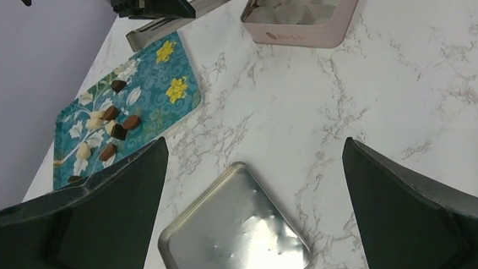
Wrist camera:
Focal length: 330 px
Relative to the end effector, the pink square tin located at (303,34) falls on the right.
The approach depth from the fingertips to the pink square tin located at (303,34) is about 35.2 centimetres.
